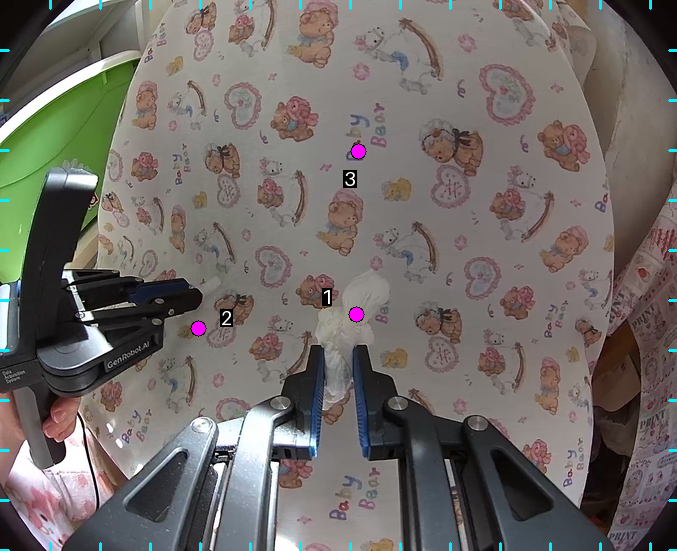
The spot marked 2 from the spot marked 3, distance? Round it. approximately 18 cm
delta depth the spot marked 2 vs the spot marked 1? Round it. approximately 6 cm
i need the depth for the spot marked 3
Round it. approximately 14 cm
